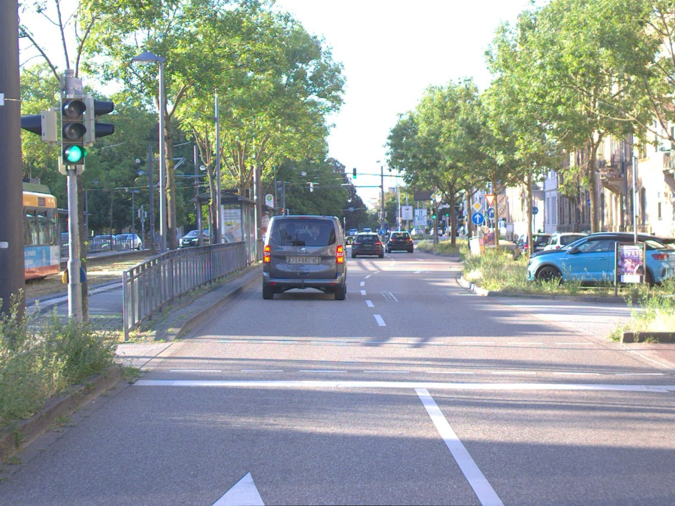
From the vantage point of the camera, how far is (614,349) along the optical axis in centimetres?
1904

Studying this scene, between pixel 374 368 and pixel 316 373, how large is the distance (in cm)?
89

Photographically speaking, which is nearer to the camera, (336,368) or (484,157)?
(336,368)

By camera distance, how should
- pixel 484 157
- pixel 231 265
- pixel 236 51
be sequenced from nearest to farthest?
pixel 236 51 → pixel 231 265 → pixel 484 157

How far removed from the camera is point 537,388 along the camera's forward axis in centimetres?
1450

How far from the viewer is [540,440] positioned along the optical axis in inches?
429

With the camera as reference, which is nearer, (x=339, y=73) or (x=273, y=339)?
(x=273, y=339)

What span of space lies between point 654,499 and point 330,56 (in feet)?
168

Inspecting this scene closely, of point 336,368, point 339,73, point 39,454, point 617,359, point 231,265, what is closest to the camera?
point 39,454

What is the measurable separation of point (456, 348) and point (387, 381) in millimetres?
4301

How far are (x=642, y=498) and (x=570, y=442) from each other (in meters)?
2.33

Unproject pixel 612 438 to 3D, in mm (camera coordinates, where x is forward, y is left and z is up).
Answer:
(10921, -2083, -1398)

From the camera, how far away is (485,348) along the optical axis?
1922 cm

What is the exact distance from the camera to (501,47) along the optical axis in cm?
4645

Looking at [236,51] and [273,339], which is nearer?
[273,339]

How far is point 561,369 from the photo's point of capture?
16499 millimetres

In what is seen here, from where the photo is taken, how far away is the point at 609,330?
2258 centimetres

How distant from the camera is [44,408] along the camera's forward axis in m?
10.3

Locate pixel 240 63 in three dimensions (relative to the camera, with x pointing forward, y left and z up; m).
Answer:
(32.40, 2.17, 4.23)

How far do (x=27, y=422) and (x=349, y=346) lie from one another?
9440mm

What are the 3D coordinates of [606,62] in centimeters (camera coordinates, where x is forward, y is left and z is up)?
(3563, -663, 468)

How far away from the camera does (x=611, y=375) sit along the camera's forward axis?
52.2 ft

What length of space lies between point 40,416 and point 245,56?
886 inches
